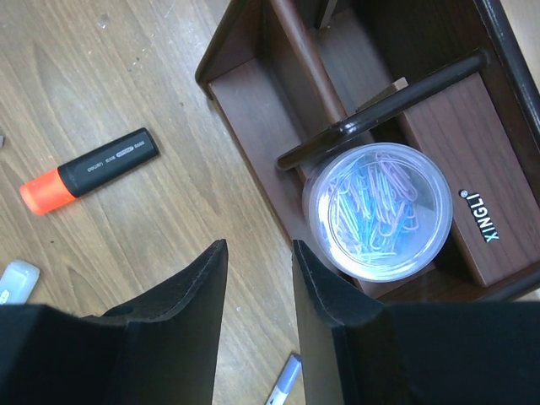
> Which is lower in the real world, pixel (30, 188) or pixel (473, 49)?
pixel (30, 188)
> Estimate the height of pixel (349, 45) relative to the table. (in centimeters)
5.2 centimeters
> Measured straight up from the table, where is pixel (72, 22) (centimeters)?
0.0 centimeters
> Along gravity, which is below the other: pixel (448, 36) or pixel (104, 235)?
pixel (104, 235)
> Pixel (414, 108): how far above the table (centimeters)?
13.0 centimeters
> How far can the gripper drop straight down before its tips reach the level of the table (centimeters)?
12.8 centimeters
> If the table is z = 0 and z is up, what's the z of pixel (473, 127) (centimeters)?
13.1 centimeters
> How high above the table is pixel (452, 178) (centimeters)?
13.0 centimeters
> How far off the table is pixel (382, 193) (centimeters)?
12.4 centimeters
